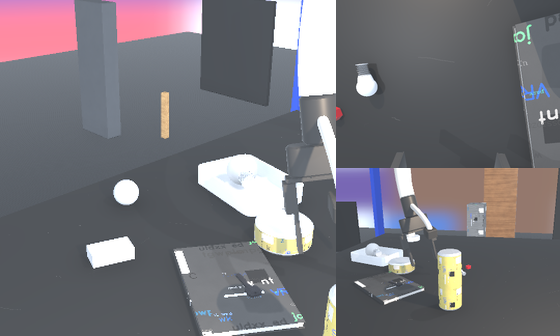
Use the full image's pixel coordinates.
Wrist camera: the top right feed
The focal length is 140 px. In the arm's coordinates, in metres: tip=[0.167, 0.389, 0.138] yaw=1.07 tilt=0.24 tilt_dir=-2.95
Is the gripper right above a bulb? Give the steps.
Bulb: pixel (365, 81)
Where the gripper would land: (456, 130)
Offset right in the image ≈ -0.091 m
Offset up in the image ≈ 0.056 m
Image right, in the arm's axes = (cos(yaw), sin(yaw)) = (cos(1.07), sin(1.07)) = (0.480, 0.877)
Image up, in the arm's axes = (-sin(yaw), cos(yaw)) = (-0.877, 0.480)
Move = offset right × image right + offset up × image up = -0.091 × (0.480, 0.877) + 0.056 × (-0.877, 0.480) = (-0.093, -0.053) m
New position = tip + move = (0.167, 0.389) + (-0.093, -0.053) = (0.074, 0.336) m
Distance to move = √((-0.093)² + (-0.053)²) = 0.107 m
Lined up (within 0.02 m)? 0.107 ≥ 0.02, so no
